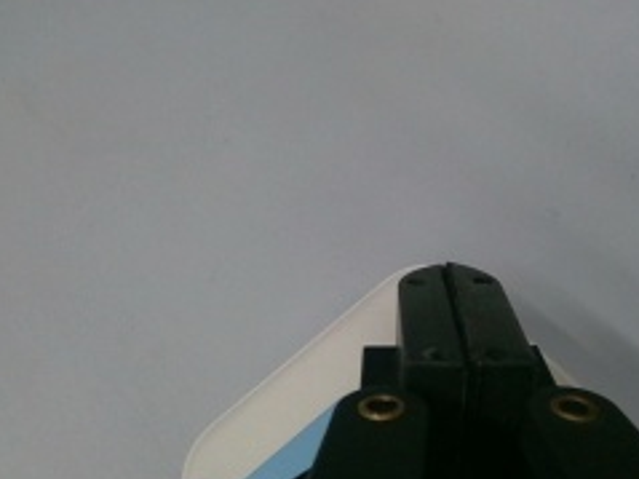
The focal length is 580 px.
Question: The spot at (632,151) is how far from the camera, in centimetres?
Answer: 14.9 cm

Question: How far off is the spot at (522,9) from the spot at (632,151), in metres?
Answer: 0.069 m

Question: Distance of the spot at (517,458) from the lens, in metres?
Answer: 0.071 m

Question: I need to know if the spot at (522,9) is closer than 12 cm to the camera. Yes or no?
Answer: no

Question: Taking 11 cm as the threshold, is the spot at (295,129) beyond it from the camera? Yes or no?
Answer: yes

